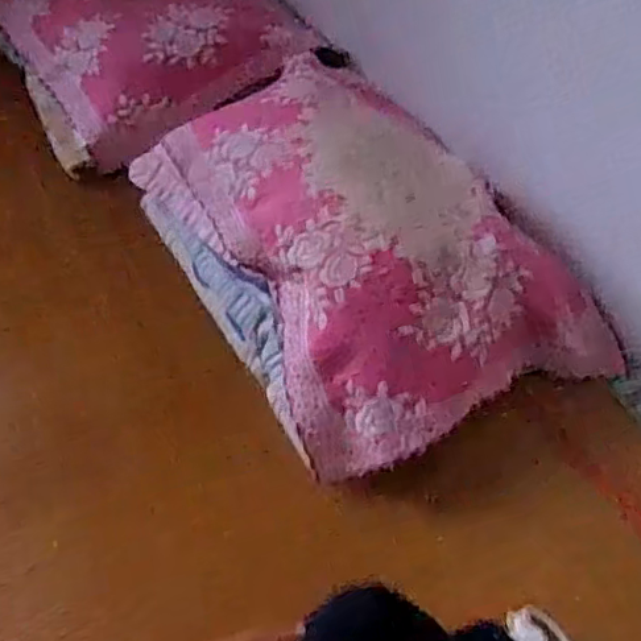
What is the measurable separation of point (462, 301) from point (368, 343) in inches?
4.37

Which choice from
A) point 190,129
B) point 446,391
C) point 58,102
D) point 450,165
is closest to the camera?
point 446,391

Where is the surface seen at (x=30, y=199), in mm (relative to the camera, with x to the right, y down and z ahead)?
(-445, -186, 1151)

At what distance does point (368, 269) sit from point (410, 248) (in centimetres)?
5.3

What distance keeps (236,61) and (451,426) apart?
25.44 inches

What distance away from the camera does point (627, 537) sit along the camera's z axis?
0.762 m

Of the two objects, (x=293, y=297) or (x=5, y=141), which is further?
(x=5, y=141)

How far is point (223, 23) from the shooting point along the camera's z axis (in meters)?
1.110

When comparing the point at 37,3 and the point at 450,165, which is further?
the point at 37,3

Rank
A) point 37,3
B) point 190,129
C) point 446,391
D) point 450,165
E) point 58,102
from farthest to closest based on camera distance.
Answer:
point 37,3 > point 58,102 > point 190,129 > point 450,165 > point 446,391

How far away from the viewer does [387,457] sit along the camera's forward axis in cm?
77.0

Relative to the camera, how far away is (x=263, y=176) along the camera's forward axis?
885 millimetres

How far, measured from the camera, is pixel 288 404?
31.38 inches

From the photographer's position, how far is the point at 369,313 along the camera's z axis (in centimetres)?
77.4

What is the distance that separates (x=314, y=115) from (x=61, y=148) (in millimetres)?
422

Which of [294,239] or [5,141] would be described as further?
[5,141]

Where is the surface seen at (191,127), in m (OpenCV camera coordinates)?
(-0.167, -0.251, 0.962)

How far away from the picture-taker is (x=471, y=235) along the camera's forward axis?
2.660 feet

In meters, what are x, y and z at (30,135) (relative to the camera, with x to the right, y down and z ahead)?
(-0.455, -0.292, 1.174)

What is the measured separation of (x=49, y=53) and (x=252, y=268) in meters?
0.593

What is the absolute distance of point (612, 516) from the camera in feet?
2.540

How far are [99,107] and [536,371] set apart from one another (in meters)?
0.728

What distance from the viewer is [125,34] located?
1154 millimetres
